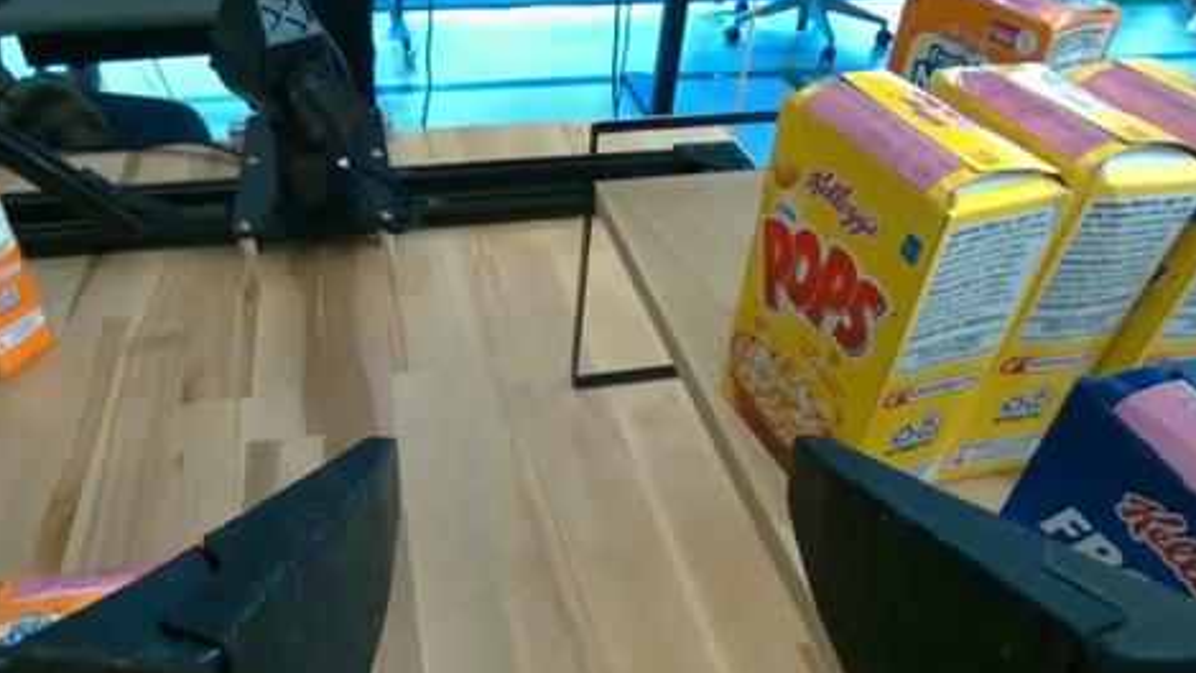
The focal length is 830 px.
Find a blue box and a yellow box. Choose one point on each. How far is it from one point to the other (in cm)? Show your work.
Blue box: at (1102, 495), depth ~ 14.6 cm
Yellow box: at (909, 210), depth ~ 21.1 cm
Difference across the image ~ 6.0 cm
Depth difference = 21.1 - 14.6 = 6.5 cm
Straight-line distance = sqrt(difference across the image**2 + depth difference**2) = sqrt(6.0**2 + 6.5**2) = 8.8 cm
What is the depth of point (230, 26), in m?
0.561
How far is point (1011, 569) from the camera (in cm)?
6.7
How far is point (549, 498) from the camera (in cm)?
46.6
